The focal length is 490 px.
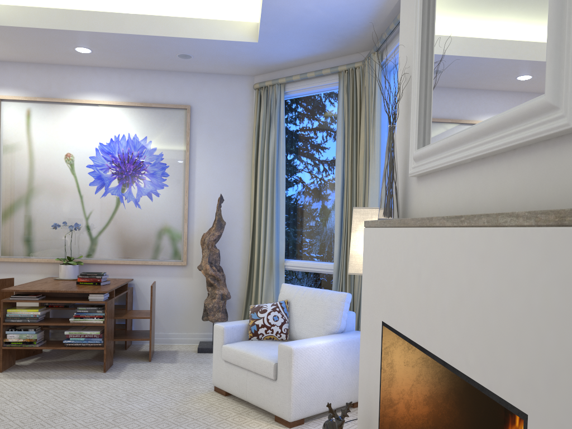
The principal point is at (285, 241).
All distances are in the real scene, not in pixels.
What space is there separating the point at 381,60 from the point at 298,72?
3.24 ft

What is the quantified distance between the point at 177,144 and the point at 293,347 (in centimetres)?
255

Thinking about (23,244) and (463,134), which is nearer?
(463,134)

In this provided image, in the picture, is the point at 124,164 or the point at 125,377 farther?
the point at 124,164

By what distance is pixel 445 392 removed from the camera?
68.7 inches

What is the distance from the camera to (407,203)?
1.79 meters

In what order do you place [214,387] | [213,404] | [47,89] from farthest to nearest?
[47,89] → [214,387] → [213,404]

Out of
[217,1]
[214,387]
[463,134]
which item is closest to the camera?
[463,134]

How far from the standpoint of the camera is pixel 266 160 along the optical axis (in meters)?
4.39

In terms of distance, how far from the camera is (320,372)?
9.27 feet

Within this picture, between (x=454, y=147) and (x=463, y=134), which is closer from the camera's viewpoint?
(x=463, y=134)

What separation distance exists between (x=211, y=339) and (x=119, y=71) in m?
2.58

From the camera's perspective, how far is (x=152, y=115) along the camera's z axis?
4.49 meters

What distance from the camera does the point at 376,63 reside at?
3.50m

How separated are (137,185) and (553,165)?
13.2ft

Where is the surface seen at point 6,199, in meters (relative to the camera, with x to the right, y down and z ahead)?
(-2.48, -0.37, 4.39)

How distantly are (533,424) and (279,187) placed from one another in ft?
11.9

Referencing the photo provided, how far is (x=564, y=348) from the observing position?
0.76 meters

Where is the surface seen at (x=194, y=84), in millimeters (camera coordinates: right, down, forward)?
(-841, -1432, 4529)

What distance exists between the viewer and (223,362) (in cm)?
319

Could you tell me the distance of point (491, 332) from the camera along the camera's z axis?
981 millimetres

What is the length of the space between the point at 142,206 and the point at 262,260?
3.97 ft

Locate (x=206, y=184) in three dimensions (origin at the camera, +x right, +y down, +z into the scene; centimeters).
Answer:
(-73, -52, 456)
